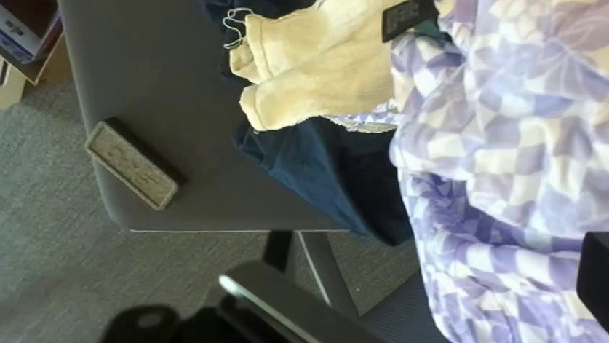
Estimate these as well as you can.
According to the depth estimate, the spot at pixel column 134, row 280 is 5.9 ft from the camera.
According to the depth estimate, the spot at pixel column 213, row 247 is 5.4 ft from the camera.
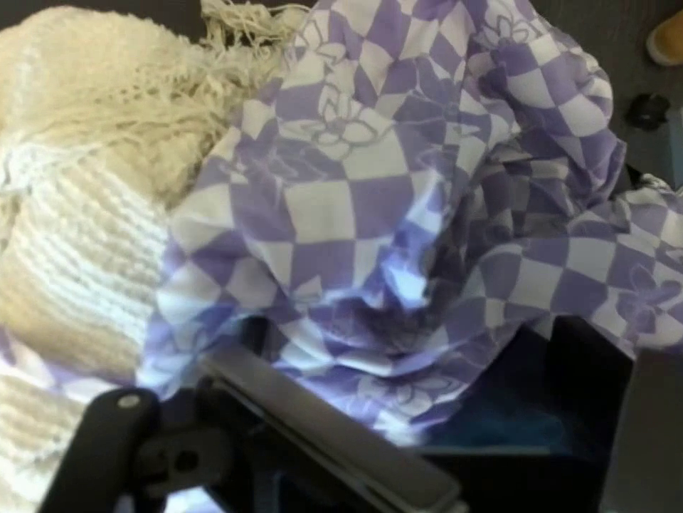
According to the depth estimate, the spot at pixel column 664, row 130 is 3.6 ft from the camera.
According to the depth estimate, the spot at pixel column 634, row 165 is 3.7 ft from the camera.
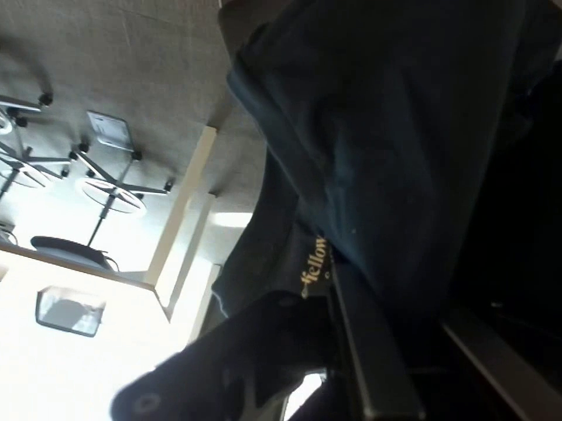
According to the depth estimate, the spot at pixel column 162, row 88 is 7.7 ft from the camera.
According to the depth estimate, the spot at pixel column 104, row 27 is 6.8 ft from the camera.
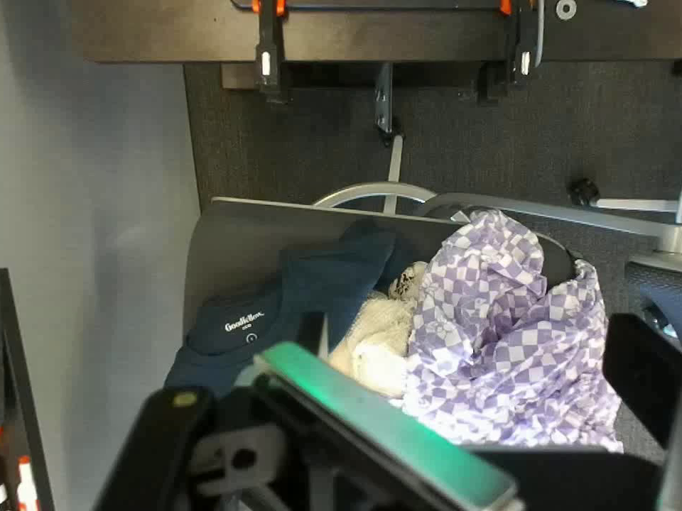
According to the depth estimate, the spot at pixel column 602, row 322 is 1.8 ft from the camera.
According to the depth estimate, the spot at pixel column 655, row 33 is 1.6 ft from the camera.
